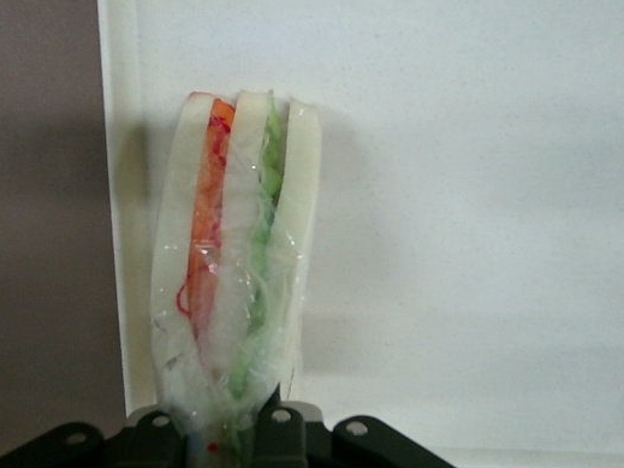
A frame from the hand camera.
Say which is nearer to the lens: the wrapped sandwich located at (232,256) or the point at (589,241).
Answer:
The wrapped sandwich located at (232,256)
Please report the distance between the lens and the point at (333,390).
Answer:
About 21.8 cm
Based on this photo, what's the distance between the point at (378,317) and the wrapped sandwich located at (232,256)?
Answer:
About 9.7 cm
